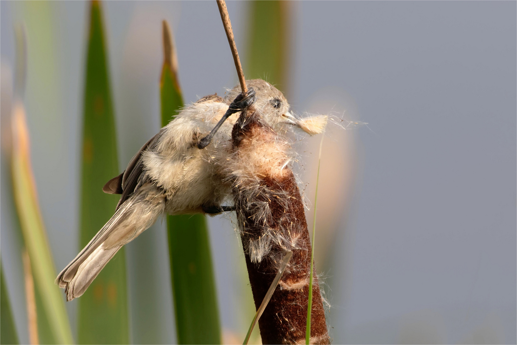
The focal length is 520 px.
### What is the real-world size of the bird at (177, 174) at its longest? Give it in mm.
104 millimeters

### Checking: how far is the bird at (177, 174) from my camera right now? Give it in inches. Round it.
7 inches

